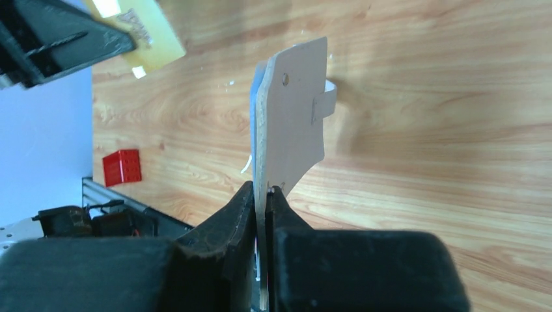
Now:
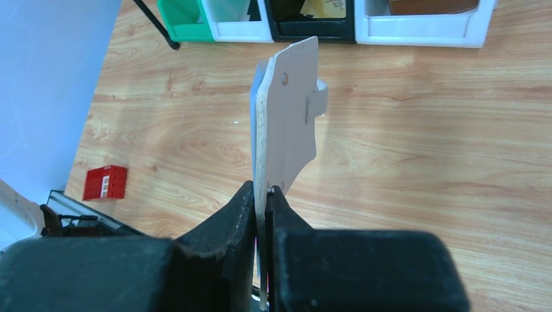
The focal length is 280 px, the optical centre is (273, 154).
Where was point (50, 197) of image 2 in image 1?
[83, 185]
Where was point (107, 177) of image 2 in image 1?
[120, 162]
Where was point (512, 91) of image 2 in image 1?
out of view
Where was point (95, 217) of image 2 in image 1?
[121, 201]
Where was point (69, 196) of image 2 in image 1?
[98, 182]
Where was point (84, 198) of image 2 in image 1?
[107, 184]
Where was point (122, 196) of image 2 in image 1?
[140, 179]
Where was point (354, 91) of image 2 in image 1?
[368, 17]
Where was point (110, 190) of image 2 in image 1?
[125, 175]
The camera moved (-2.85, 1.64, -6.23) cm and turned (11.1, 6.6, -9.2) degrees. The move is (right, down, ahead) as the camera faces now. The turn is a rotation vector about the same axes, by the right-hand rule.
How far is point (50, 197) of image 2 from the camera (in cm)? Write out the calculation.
Match in image 1: (83, 185)
Lens distortion: small
Without the rotation = (83, 185) rotated by (-11.1, -6.6, 9.2) degrees = (17, 209)
Shift in x = 17 - 50 = -33 px
Pixels from centre = 17 - 273 = -256 px
Depth = (focal length * move right - pixels from centre * move ahead) / shift = (280 * (-2.85) - (-256) * (-6.23)) / (-33) = (-798 - 1594.88) / (-33) = -2392.88 / (-33) = 72.5 cm
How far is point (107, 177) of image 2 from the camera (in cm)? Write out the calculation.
Match in image 1: (120, 162)
Lens distortion: small
Without the rotation = (120, 162) rotated by (-11.1, -6.6, 9.2) degrees = (68, 190)
Shift in x = 68 - 107 = -39 px
Pixels from centre = 68 - 273 = -205 px
Depth = (focal length * move right - pixels from centre * move ahead) / shift = (280 * (-2.85) - (-205) * (-6.23)) / (-39) = (-798 - 1277.15) / (-39) = -2075.15 / (-39) = 53.2 cm
